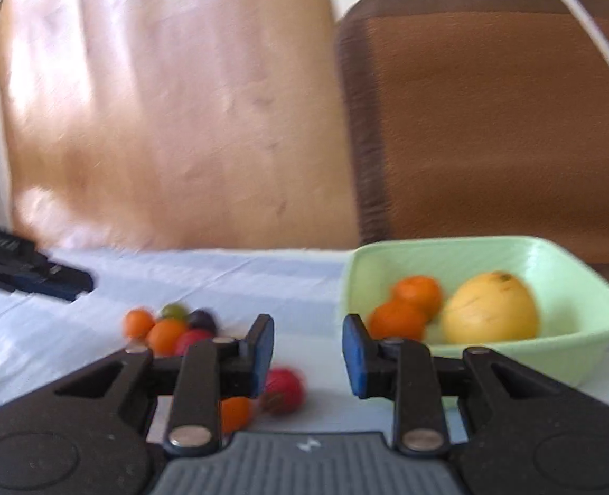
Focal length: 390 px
Input: Roughly how far is the point at (15, 348) from the point at (34, 155) in the actual scene (millimetres)?
Output: approx. 538 mm
Input: How far is it from the point at (196, 21) over to the point at (242, 124) (millimetres)?
Output: approx. 160 mm
Input: Which sits closer to the camera, the point at (288, 409) or the point at (434, 243), in this frame?
Output: the point at (288, 409)
Input: What's the z-distance of the point at (124, 244) from the camera (millimetres)?
Output: approx. 626 mm
Input: For my depth test, please say which of the point at (196, 21) and the point at (34, 155) is the farther object.
Output: the point at (34, 155)
Input: Estimate depth: the point at (242, 124). Give it in millimetres.
Output: approx. 481 mm
Input: dist the point at (124, 244) to the point at (288, 409) (millimetres)?
Output: approx. 519 mm
